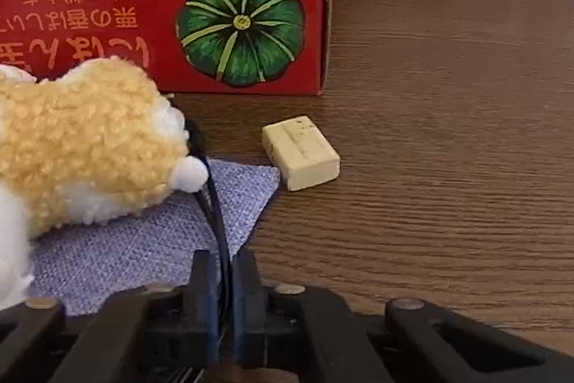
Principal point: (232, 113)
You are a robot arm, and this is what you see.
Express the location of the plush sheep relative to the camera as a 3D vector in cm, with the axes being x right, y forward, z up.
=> [-6.5, 16.3, -0.8]
